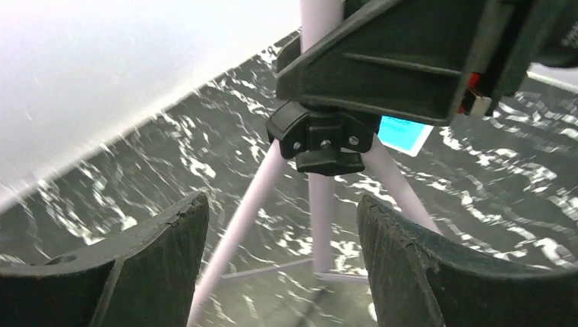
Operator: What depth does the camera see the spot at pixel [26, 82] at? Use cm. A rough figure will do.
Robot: 46 cm
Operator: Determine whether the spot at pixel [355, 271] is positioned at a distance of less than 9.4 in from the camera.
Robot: No
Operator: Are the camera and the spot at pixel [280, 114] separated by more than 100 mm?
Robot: Yes
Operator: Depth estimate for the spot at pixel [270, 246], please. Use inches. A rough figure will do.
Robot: 16 in
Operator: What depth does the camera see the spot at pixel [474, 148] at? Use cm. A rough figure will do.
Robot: 50 cm
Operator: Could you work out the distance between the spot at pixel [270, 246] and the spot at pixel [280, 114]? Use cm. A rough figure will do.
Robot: 28 cm
